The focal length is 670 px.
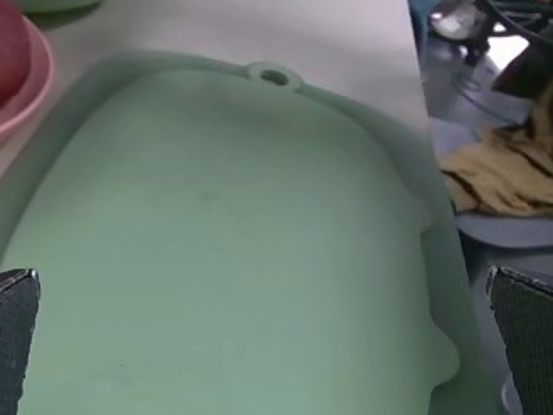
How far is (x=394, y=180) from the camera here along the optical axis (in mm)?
357

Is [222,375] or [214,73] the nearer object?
[222,375]

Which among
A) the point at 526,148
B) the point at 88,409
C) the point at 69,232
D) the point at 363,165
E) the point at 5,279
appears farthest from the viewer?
the point at 526,148

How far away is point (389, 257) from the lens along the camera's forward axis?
303 millimetres

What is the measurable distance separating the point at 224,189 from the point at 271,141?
0.055m

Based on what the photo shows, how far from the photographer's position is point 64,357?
0.683ft

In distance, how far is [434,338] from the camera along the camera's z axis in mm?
267

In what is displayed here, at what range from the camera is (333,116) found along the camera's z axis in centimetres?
39.3

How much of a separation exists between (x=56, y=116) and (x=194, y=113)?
2.85 inches

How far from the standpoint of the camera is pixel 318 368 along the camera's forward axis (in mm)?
237

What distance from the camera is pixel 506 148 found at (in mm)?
991

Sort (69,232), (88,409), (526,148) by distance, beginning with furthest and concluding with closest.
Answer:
(526,148) → (69,232) → (88,409)

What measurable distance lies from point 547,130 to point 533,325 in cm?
97.9

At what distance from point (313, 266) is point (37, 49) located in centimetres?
17.8

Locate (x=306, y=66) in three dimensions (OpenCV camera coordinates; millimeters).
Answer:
(19, -93, 444)

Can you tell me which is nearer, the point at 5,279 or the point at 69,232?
the point at 5,279

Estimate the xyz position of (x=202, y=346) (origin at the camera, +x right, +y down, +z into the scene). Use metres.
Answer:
(-0.026, 0.049, 0.229)

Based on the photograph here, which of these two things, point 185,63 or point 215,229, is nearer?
point 215,229

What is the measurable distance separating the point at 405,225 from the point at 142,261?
135 mm

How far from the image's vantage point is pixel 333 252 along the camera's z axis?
0.963 ft

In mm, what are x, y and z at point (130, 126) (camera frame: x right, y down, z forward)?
(-72, -40, 323)

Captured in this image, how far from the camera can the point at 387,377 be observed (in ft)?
0.798

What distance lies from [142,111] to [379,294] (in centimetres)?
15.1
